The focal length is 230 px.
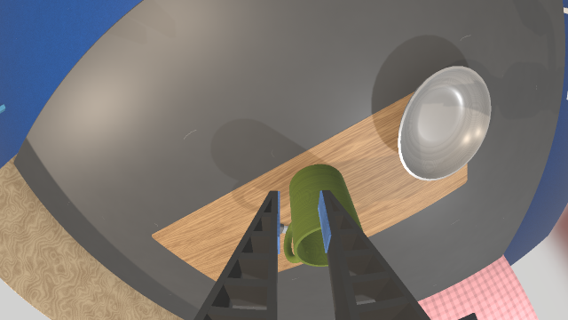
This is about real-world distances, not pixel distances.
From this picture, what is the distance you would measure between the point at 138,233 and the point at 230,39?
0.352m

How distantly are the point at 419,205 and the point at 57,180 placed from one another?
2.072 feet

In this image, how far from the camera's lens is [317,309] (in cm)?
52.1

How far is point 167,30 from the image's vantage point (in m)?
0.178

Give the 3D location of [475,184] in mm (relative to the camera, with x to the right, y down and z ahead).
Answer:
(335, 43, 301)

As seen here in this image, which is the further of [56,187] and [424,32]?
[56,187]

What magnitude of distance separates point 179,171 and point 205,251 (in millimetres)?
168

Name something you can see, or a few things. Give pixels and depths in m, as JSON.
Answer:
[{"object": "mug", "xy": [308, 213], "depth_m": 0.208}, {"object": "bowl", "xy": [444, 124], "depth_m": 0.235}]

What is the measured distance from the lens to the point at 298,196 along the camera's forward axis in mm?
237

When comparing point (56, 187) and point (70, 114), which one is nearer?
point (70, 114)

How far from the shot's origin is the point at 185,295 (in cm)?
46.9

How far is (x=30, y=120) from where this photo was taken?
0.852 m

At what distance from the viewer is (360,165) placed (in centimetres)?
26.9

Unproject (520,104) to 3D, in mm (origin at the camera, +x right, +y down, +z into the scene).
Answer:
(381, -89, 219)

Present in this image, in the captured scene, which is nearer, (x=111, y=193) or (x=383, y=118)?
(x=383, y=118)

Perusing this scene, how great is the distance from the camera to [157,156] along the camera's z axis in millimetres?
254

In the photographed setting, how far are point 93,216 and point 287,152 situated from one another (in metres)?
0.383

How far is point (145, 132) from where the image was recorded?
235mm
